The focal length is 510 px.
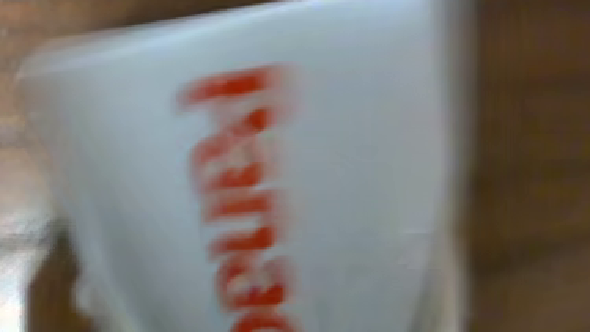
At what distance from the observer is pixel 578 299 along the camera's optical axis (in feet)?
0.325

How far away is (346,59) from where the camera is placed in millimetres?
85

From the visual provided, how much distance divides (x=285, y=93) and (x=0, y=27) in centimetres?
5.0

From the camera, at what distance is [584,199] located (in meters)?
0.095

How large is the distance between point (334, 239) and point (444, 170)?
0.072ft

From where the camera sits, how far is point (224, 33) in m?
0.083

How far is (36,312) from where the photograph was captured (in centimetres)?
9.5

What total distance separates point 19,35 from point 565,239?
0.102 meters

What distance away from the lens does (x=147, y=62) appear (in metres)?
0.082

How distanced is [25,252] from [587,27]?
105mm

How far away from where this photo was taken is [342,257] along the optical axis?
8.8 cm

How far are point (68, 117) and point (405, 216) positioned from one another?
0.060m

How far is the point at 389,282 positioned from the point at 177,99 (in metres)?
0.047

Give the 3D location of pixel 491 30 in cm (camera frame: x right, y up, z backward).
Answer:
(3.1, 2.1, -8.8)

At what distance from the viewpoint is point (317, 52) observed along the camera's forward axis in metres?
0.084

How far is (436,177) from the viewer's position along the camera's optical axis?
90 millimetres

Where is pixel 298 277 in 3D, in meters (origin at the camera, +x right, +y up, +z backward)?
(0.000, -0.019, -0.088)

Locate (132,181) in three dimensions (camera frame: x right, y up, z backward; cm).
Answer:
(-2.8, -0.3, -8.6)
